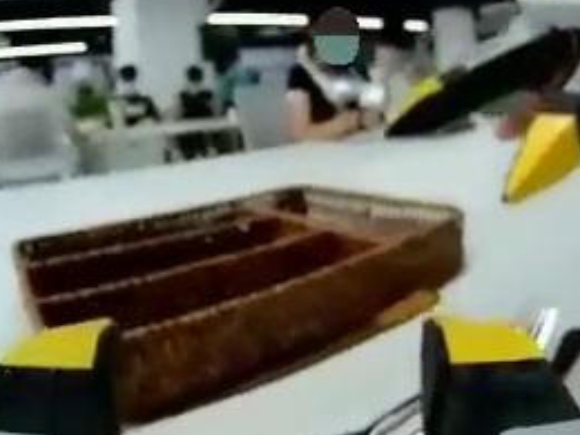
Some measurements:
1. Range to the spot at pixel (235,284)? Answer in a sentence.
As far as I can tell, the spot at pixel (235,284) is 364 mm from the camera.
2. If you stretched a string from the spot at pixel (445,255) straight to the spot at pixel (257,108), how long would it be? Answer in a sentence.
The estimated distance from the spot at pixel (257,108) to the spot at pixel (445,255) is 1653 mm.
3. Which is farther out, the spot at pixel (389,311) or the spot at pixel (257,108)? Answer in a sentence.
Out of the spot at pixel (389,311) and the spot at pixel (257,108), the one further from the camera is the spot at pixel (257,108).
4. Work out how far the spot at pixel (540,373) is from the camera's viewpoint. Answer in a sentence.
From the viewpoint of this photo, the spot at pixel (540,373) is 85 mm away.
5. Give the depth of the spot at pixel (233,230) relative to the camera. Answer in a sentence.
Relative to the camera, the spot at pixel (233,230) sits at a depth of 453 mm.
